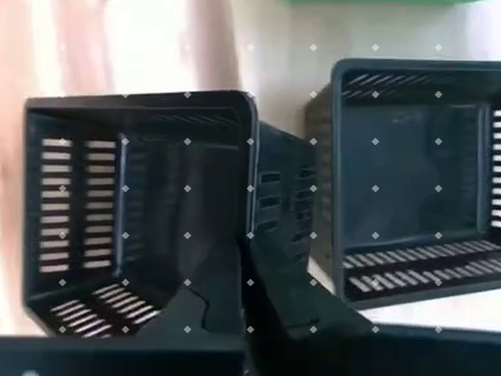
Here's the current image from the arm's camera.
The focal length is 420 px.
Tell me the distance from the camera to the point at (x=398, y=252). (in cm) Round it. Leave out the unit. 27
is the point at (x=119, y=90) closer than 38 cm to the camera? Yes
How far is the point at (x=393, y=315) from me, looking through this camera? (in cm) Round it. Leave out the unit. 32
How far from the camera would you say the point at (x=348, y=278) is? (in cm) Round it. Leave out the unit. 23
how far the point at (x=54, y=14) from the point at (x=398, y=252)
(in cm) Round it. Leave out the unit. 25
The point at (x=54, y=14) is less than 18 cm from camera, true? No
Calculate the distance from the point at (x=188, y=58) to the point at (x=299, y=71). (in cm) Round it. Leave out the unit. 7
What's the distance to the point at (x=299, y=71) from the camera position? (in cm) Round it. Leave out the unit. 24
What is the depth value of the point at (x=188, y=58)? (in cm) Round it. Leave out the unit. 26
